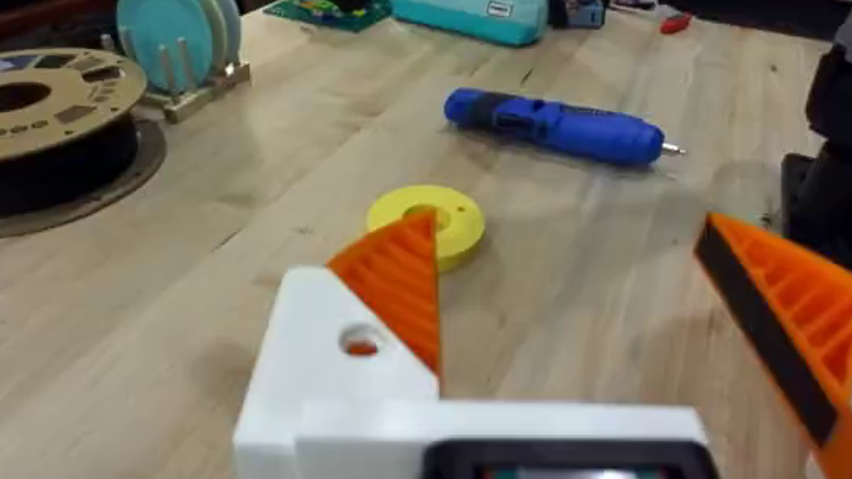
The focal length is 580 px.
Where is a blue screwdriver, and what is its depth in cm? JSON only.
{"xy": [585, 132], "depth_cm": 51.6}
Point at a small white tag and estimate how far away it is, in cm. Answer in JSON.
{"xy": [500, 7], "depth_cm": 74.8}
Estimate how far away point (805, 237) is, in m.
0.436
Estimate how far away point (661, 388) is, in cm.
33.8
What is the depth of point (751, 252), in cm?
17.6
